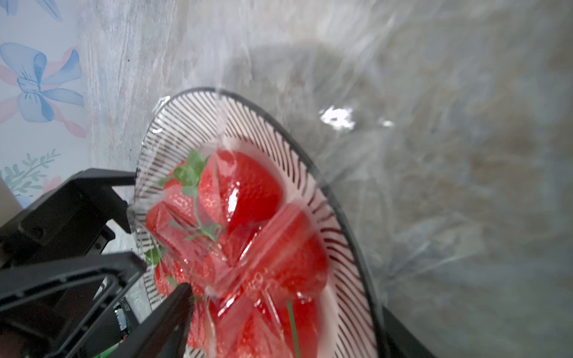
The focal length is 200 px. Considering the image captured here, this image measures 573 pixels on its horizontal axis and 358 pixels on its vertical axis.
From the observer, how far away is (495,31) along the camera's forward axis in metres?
0.06

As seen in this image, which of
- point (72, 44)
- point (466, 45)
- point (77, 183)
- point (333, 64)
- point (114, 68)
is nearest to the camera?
point (466, 45)

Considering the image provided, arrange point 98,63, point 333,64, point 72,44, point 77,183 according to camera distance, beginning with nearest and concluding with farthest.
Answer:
point 333,64 < point 77,183 < point 98,63 < point 72,44

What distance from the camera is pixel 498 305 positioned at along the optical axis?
0.233ft

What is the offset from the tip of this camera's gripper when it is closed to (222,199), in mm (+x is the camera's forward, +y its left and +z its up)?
(15, 29, 40)

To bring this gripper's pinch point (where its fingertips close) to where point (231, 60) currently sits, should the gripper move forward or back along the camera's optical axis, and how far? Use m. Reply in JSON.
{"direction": "forward", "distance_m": 0.044}

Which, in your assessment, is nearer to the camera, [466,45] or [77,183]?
[466,45]

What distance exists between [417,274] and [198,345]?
114 millimetres

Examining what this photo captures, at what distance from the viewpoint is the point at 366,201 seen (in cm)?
9.4

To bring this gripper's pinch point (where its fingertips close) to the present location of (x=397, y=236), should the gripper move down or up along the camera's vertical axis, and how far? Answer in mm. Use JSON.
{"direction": "up", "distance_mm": 27}

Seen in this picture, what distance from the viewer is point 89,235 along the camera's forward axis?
0.555 feet

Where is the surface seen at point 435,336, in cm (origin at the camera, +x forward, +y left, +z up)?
(8.4, -6.7, -6.1)

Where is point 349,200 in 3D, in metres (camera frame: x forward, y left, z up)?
(0.099, -0.037, -0.010)

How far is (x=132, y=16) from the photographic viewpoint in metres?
0.23

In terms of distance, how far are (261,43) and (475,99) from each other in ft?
0.35

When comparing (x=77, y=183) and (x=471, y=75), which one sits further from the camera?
(x=77, y=183)

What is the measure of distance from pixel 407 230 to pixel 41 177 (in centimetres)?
70.2

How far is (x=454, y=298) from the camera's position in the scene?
3.08 inches

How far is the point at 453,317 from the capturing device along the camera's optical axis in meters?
0.08

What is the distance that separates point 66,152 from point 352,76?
26.15 inches

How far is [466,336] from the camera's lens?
0.08m

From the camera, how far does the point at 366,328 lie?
78 mm

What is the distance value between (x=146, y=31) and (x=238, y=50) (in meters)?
0.15

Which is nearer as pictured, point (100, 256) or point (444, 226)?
point (444, 226)

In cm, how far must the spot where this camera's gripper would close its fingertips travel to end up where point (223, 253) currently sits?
3.2

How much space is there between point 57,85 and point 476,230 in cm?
70.4

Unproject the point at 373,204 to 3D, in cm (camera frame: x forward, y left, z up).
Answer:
(9.2, -4.6, -1.1)
